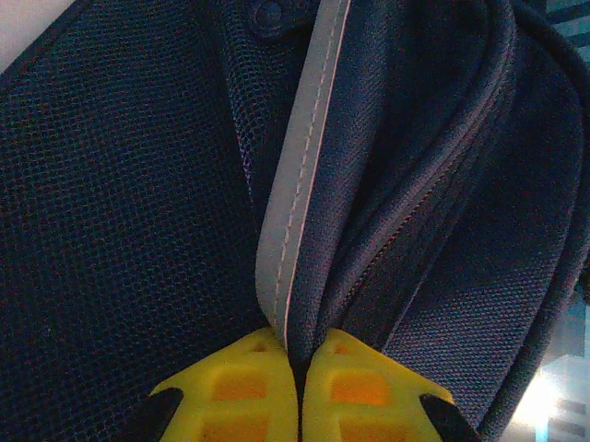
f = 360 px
which one is more distant point (x=299, y=17) or point (x=341, y=175)
Answer:
point (x=299, y=17)
How far is point (x=129, y=306) to point (x=473, y=246)? Roughly is fine.
Answer:
~11 centimeters
How far are point (x=102, y=366) and point (x=299, y=17) from each other? Roughly is fine.
Answer:
~12 centimeters
Range to point (x=473, y=246)? Roughly is fine.
Answer:
~11 centimeters
Is point (x=306, y=25) out past 20 centimeters from the camera? (Y/N)
Answer:
N
At what distance from the camera does point (x=88, y=129) appear? Roughly is fine.
Answer:
~12 centimeters
What depth would a depth sensor at the camera report for point (x=129, y=306)? Roughly is fine.
Answer:
~10 centimeters
Less than 4.6 centimeters between the lens and point (x=102, y=366)? (Y/N)
Answer:
N
